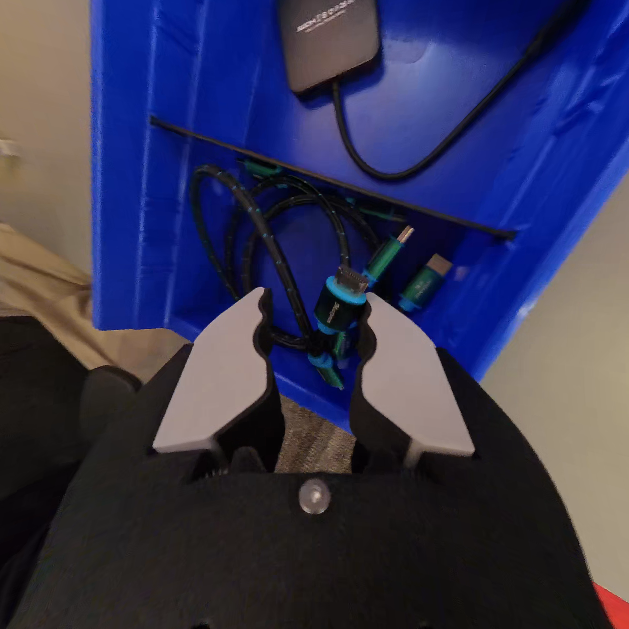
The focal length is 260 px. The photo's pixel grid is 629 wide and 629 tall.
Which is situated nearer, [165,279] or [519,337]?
[519,337]

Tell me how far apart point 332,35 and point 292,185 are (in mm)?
88

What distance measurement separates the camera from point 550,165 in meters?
0.103

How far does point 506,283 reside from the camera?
9.9 centimetres

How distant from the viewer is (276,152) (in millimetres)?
204

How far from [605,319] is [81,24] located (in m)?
0.483

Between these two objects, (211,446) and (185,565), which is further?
(211,446)

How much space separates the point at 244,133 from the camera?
0.207 meters

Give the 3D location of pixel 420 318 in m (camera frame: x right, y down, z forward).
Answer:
(0.075, 0.003, 0.187)

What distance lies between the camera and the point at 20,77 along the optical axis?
291 millimetres

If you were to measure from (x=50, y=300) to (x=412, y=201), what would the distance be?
1.704ft

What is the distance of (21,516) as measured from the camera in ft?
0.889

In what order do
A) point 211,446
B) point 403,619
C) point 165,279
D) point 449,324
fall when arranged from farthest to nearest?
point 165,279 > point 449,324 > point 211,446 > point 403,619

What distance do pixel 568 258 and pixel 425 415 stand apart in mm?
162

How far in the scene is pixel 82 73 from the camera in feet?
0.846

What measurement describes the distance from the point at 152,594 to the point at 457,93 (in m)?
0.233

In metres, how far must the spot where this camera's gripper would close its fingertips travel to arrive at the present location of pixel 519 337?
0.143

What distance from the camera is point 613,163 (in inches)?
2.80

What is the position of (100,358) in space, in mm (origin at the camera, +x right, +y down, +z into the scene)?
(-298, 61, 367)

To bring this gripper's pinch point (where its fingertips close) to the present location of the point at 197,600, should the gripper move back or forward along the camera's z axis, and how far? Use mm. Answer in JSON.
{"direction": "back", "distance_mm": 105}

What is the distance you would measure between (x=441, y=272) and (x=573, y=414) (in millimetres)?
130

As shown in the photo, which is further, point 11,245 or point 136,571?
point 11,245

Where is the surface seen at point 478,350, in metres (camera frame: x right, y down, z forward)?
(0.063, 0.014, 0.101)

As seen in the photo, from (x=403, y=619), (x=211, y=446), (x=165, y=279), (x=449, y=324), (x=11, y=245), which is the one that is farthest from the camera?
(x=11, y=245)

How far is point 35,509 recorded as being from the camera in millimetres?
281

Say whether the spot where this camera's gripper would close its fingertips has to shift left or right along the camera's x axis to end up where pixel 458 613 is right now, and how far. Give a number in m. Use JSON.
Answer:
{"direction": "right", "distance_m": 0.020}

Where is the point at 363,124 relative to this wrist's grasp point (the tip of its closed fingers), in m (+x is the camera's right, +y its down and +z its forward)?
(0.033, -0.118, 0.035)
